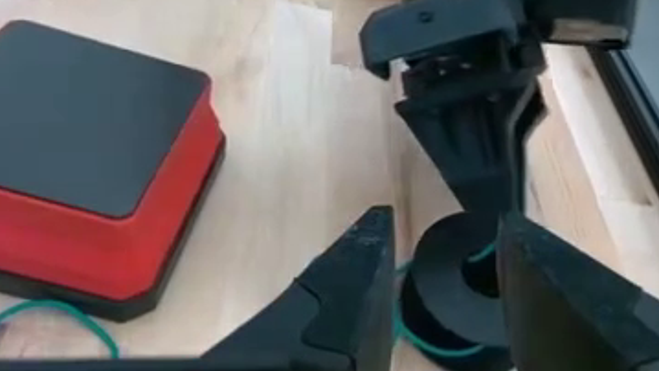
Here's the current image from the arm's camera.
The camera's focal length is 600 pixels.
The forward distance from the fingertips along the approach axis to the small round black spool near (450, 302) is 0.117 meters.
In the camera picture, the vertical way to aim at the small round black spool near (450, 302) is down.
